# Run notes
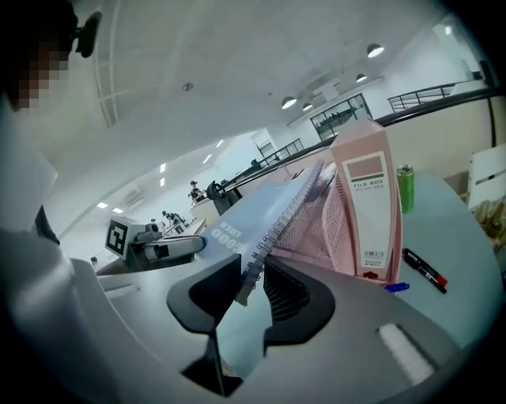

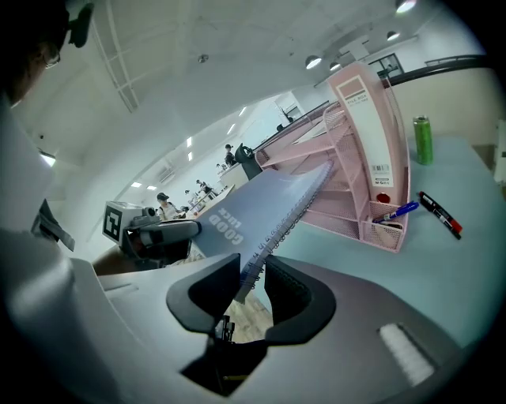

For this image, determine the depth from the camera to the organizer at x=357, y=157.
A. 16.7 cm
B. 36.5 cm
A.

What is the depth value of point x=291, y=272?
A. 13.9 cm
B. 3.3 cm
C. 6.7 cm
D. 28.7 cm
C.

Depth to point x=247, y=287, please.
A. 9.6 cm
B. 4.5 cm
A.

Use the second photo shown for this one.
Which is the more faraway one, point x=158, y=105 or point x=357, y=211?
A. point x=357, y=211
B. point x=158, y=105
B.

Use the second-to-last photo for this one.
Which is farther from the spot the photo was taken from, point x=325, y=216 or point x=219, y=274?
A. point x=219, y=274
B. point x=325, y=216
B.

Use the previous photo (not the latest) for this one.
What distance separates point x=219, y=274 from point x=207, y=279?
1.1 cm.

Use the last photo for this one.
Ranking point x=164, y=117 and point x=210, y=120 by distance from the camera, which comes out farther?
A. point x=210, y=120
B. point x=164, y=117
A.

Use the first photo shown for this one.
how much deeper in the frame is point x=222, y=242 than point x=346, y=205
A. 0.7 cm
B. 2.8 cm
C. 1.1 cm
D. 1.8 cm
B.

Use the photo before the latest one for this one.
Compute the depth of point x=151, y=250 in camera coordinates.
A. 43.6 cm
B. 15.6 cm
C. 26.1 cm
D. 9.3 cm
B.

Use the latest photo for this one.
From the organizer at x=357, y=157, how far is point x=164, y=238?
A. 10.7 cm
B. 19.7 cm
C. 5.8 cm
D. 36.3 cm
D.

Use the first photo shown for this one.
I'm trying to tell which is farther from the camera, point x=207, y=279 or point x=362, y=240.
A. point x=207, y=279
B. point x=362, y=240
B.

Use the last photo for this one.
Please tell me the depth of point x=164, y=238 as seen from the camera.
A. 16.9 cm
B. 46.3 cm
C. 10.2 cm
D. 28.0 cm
A.

